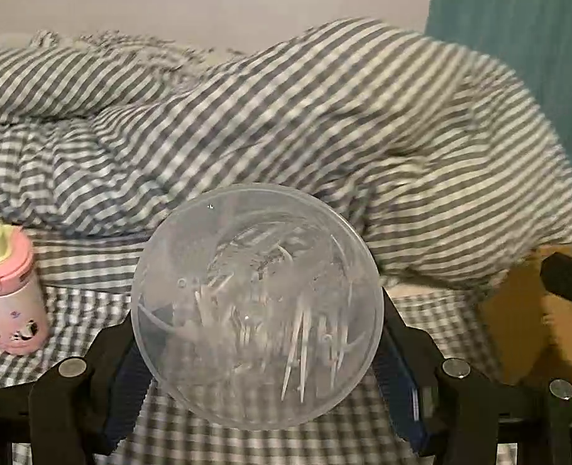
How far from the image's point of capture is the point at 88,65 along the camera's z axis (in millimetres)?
471

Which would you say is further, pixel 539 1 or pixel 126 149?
pixel 539 1

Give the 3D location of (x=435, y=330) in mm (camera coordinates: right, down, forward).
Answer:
(200, 134, 482)

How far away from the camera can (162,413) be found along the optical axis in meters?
0.35

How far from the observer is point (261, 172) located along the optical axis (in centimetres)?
41.1

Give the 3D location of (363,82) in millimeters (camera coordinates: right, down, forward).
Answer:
(88, -165, 402)

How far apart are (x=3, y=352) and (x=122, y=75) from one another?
42.3cm

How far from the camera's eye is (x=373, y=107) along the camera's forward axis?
0.40 metres

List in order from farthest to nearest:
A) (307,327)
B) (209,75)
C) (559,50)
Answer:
(559,50) > (209,75) > (307,327)

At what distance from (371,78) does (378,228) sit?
0.612 ft

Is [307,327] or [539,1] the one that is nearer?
[307,327]

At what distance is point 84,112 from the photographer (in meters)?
0.47

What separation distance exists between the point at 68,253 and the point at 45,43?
0.60 m

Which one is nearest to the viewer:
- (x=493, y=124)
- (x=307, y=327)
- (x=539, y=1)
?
(x=307, y=327)

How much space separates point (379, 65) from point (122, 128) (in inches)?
11.96

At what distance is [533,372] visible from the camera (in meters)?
0.36

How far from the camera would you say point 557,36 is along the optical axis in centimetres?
127.6

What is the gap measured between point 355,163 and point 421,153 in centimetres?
10.5

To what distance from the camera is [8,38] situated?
0.79 meters

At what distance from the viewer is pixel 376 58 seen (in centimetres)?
40.5

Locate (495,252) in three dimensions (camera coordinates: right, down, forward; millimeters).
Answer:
(295, 33, 491)

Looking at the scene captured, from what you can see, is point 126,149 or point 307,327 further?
point 126,149
